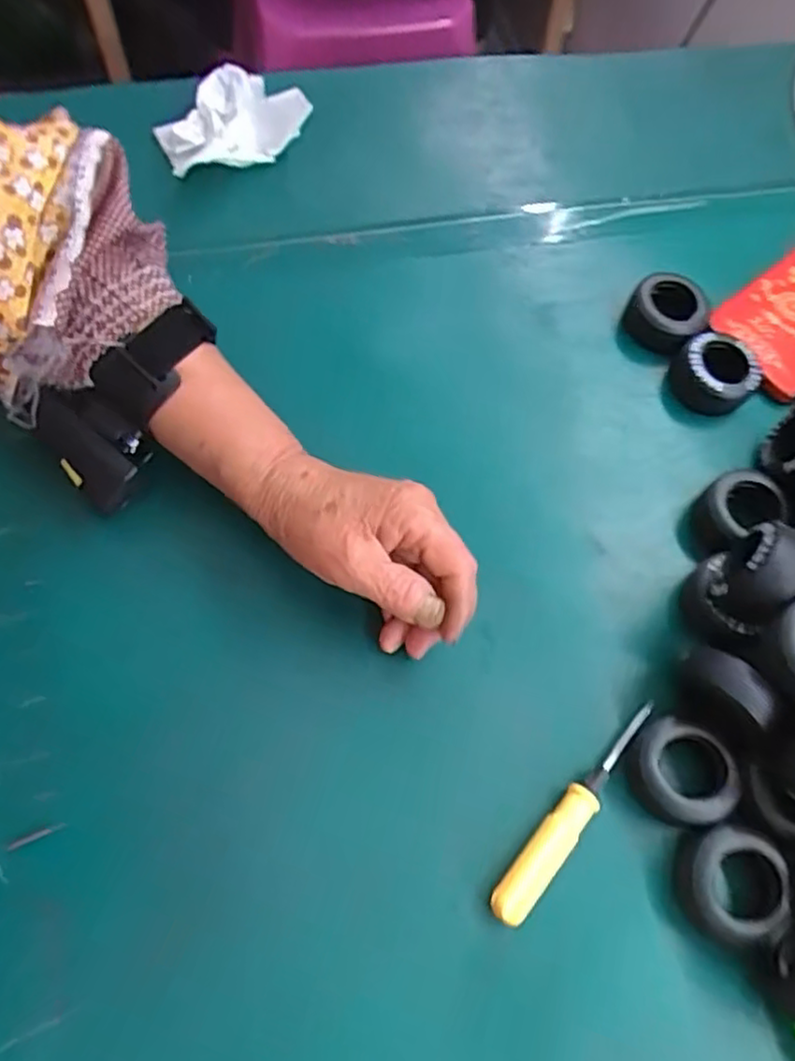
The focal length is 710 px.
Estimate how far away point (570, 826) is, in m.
0.33
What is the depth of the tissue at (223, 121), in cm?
47.0
